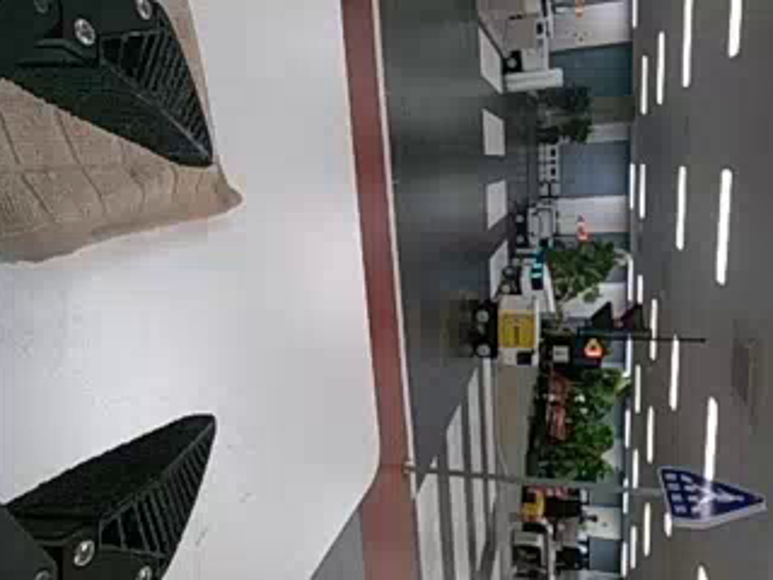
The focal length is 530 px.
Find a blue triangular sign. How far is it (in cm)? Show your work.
Pixel: (706, 503)
Edges: (665, 497), (764, 497)
Apparent size = 764 - 665 = 99 px
Real size ≈ 52.5 cm
Depth = focal length × real size / apparent size = 530 × 52.5 / 99 = 281.1 cm
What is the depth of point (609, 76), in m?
13.088
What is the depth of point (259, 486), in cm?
42.4
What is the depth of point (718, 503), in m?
2.767
